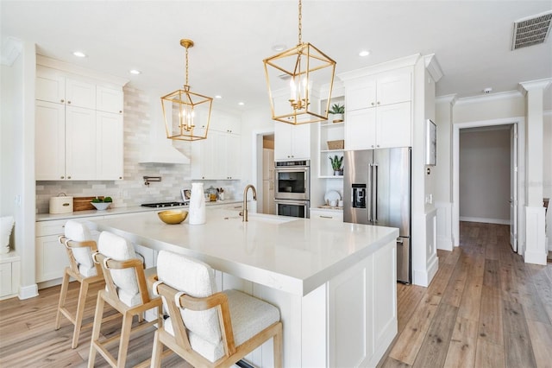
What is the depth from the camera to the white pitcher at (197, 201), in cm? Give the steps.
Edges: (196, 182), (196, 225)
Actual size across the view ≈ 36.6 cm
Size in the image = 225 − 182 = 43 px
Focal length ≈ 290 px
Depth = focal length × actual size ÷ size in the image = 290 × 36.6 ÷ 43 = 246.8 cm
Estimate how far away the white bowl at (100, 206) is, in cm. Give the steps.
Edges: (90, 203), (112, 203)
Actual size across the view ≈ 30.2 cm
Size in the image = 112 − 90 = 22 px
Depth = focal length × actual size ÷ size in the image = 290 × 30.2 ÷ 22 = 398.1 cm
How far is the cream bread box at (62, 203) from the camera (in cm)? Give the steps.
Edges: (49, 203), (73, 203)
Actual size across the view ≈ 31.1 cm
Size in the image = 73 − 49 = 24 px
Depth = focal length × actual size ÷ size in the image = 290 × 31.1 ÷ 24 = 375.8 cm
